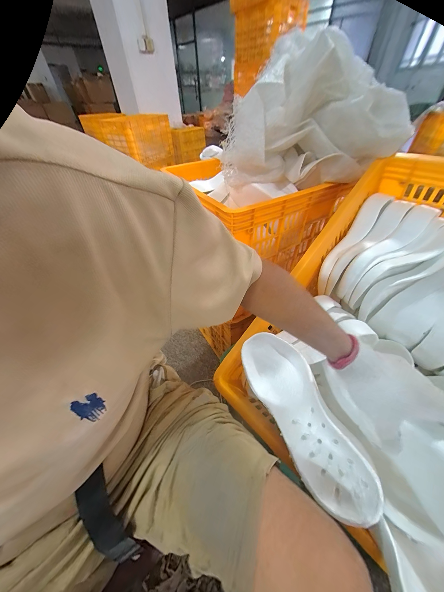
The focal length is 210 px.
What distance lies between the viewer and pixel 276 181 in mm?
600

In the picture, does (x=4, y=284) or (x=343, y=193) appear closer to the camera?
(x=4, y=284)

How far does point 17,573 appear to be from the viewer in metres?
0.230

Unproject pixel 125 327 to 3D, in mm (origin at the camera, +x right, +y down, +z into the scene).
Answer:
(-91, 30, 196)

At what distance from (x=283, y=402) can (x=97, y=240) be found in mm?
405

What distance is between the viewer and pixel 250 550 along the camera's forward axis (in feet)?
0.738

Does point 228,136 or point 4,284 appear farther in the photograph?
point 228,136

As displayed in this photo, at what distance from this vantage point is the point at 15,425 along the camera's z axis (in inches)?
6.23

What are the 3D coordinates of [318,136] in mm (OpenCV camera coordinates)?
(235, -386, 504)

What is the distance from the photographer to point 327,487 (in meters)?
0.317

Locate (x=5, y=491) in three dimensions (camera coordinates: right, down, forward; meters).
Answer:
(-0.182, 0.165, 0.175)

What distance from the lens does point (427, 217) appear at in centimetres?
50.9

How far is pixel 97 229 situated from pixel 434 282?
0.595 metres

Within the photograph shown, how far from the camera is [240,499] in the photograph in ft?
0.829

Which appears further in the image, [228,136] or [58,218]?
[228,136]

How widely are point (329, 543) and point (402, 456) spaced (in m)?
0.167

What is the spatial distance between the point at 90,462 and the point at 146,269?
0.243 meters

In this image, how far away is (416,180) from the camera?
0.505m

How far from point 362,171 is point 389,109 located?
0.405ft

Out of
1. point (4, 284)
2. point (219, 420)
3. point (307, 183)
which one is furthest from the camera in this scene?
point (307, 183)

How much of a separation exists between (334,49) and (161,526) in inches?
31.96

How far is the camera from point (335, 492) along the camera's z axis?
0.316 metres

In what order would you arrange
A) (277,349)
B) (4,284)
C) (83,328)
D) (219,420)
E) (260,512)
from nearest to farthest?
(4,284) → (83,328) → (260,512) → (219,420) → (277,349)
